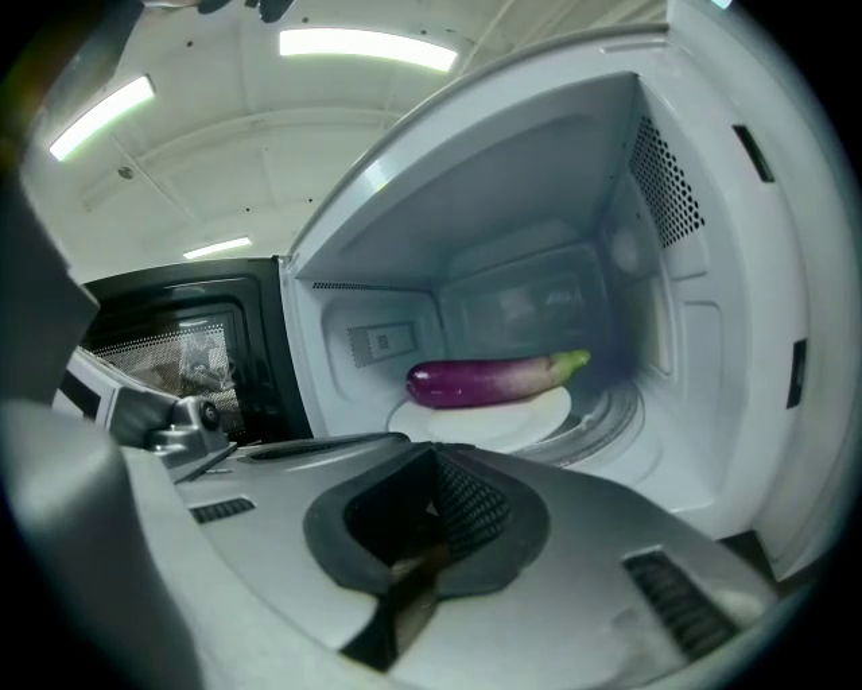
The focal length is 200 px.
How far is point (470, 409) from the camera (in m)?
0.18
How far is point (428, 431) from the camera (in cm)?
15.4
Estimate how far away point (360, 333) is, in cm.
26.5
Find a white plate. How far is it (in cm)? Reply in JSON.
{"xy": [507, 427], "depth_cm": 13.7}
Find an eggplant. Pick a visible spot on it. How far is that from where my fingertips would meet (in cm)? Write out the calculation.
Where the fingertips would meet: at (419, 436), depth: about 10.7 cm
Eggplant: at (462, 382), depth: about 17.7 cm
Ahead = object depth - fingertip depth = 17.7 - 10.7 = 7.0 cm
Right of the fingertips: about 3.4 cm
Down from the fingertips: about -1.7 cm
Distance = sqrt(ahead^2 + right^2 + down^2) = sqrt(7.0^2 + 3.4^2 + (-1.7)^2) = 8.0 cm
